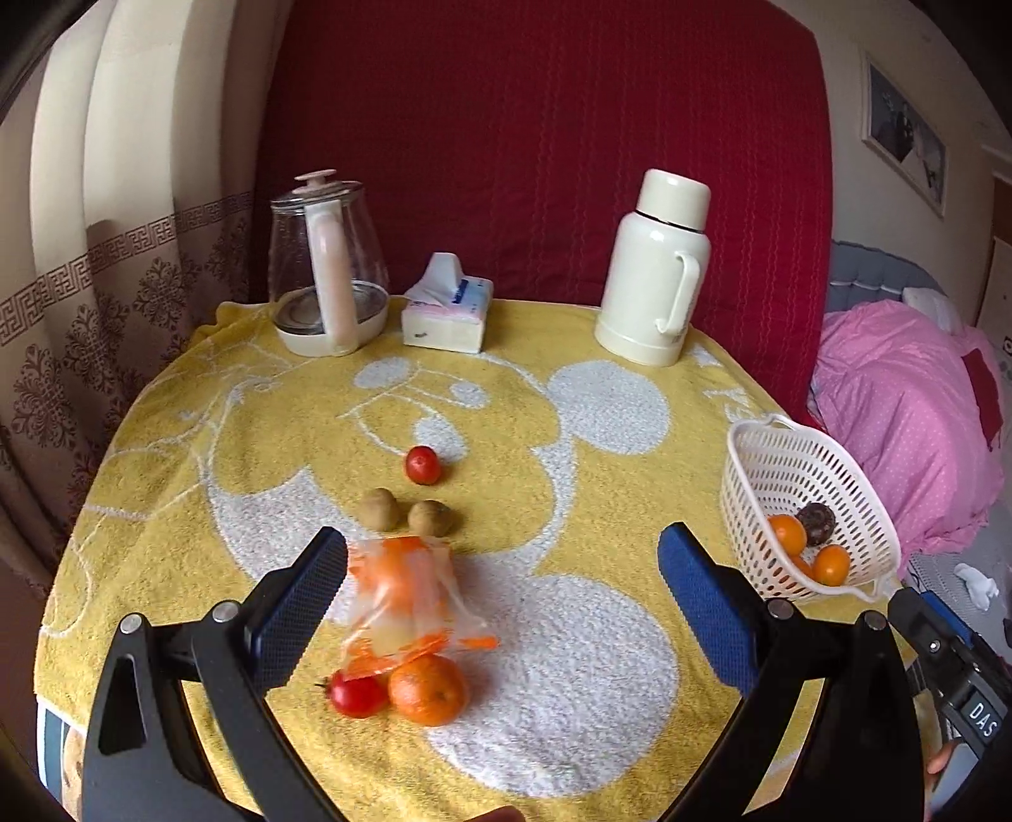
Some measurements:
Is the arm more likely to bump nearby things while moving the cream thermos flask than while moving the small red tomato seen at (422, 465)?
yes
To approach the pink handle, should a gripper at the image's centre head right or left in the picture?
left
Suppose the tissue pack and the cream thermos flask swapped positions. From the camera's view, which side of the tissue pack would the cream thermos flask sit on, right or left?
left
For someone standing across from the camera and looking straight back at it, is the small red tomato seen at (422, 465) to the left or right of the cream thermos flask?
right
